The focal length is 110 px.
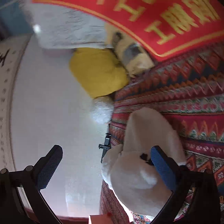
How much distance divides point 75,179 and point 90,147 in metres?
0.34

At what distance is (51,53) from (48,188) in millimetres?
1181

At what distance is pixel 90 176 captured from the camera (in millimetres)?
756

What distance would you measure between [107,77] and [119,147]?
351mm

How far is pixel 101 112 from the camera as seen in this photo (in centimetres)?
65.8

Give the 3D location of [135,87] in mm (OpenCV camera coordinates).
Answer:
(97, -98, 408)

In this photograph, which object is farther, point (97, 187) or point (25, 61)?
point (97, 187)

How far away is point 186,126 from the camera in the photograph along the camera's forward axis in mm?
177

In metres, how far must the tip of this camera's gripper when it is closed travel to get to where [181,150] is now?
0.16

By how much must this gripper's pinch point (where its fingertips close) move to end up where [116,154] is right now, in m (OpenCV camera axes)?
(0.025, 0.107, 0.211)

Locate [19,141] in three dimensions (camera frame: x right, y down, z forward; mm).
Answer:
(-740, 236, 590)

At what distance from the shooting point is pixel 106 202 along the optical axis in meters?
0.50

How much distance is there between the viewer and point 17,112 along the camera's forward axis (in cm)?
58.9

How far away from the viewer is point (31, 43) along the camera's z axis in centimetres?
59.4

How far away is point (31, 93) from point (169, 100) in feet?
2.81

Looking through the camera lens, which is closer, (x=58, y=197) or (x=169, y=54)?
(x=169, y=54)

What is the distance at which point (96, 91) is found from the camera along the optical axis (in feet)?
2.11

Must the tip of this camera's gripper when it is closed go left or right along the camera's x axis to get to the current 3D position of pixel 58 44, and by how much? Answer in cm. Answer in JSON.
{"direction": "left", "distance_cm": 26.1}

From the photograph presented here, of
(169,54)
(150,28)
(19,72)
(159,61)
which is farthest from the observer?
(19,72)

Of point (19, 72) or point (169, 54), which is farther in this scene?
point (19, 72)

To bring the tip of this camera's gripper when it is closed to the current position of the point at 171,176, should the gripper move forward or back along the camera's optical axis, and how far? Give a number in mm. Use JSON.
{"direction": "back", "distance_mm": 67}

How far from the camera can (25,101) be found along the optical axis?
613 millimetres

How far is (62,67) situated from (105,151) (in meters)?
0.69

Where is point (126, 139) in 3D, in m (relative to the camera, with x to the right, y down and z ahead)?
(0.045, 0.083, 0.317)

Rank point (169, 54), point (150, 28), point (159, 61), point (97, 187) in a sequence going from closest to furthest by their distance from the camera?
point (150, 28), point (169, 54), point (159, 61), point (97, 187)

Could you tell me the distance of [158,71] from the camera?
279mm

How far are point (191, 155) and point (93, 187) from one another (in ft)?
2.98
